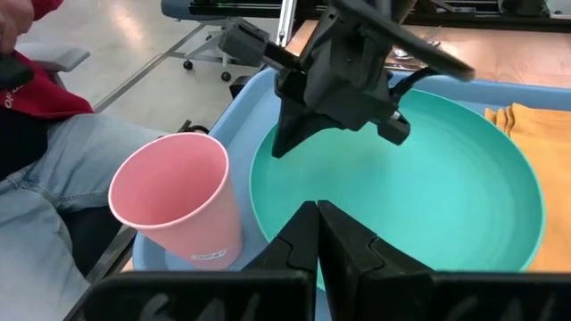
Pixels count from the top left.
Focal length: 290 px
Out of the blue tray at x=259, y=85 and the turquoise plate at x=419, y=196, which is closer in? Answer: The turquoise plate, I think.
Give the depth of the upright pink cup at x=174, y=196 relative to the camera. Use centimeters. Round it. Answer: Roughly 24 cm.
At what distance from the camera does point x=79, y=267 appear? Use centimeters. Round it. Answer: Depth: 63 cm.
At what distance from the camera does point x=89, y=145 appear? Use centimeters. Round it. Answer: 67 cm or so.
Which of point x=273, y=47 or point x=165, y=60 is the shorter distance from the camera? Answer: Going with point x=273, y=47.
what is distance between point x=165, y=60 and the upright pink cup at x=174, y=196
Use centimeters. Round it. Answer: I'd say 239 cm.
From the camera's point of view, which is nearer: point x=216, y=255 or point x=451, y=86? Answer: Point x=216, y=255.
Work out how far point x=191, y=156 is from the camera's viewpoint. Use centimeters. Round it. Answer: The camera is 23 cm from point x=191, y=156.
